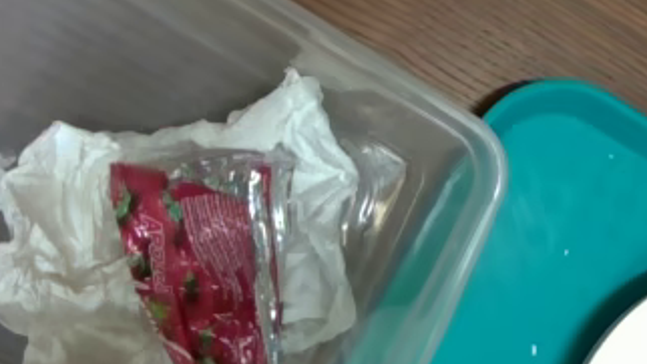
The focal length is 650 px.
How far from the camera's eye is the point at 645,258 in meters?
0.31

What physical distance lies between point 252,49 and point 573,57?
155 mm

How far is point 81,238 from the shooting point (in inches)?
10.41

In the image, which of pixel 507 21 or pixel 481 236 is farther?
pixel 507 21

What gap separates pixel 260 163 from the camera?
0.846ft

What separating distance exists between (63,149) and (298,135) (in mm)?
86

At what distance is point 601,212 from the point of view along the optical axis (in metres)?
0.31

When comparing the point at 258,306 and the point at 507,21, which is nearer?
the point at 258,306

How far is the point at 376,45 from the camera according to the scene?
1.009 feet

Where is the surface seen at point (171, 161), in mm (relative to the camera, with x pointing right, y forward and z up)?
(-56, 256, 7)

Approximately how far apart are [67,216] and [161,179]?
4.1 cm

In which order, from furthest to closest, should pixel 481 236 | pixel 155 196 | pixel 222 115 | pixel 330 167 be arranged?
pixel 222 115 > pixel 330 167 > pixel 155 196 > pixel 481 236

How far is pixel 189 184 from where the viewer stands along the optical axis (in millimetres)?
247

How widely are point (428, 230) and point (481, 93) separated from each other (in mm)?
72

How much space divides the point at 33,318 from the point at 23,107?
9.3 centimetres

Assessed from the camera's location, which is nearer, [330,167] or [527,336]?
[330,167]

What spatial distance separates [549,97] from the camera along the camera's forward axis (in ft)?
0.99

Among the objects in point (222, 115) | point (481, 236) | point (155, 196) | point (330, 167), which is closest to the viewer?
point (481, 236)

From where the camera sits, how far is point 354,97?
0.29 meters

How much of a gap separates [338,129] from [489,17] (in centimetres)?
9.4

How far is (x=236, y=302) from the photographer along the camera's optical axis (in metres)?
0.25

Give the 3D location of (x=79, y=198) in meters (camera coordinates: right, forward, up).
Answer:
(-0.091, 0.261, -0.006)

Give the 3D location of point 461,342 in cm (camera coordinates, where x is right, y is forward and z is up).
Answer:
(6.7, 30.7, -7.8)
